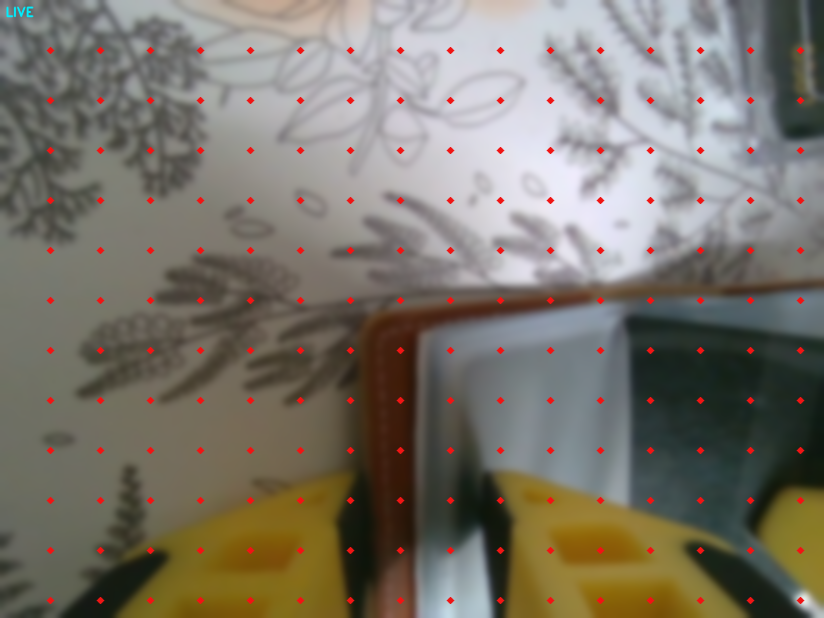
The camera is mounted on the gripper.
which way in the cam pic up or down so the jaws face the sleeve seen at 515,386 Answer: up
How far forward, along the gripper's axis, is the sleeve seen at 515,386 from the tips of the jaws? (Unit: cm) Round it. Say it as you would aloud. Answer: one centimetre
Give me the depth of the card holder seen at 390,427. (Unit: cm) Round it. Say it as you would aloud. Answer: eight centimetres
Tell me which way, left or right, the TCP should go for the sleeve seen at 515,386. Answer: right
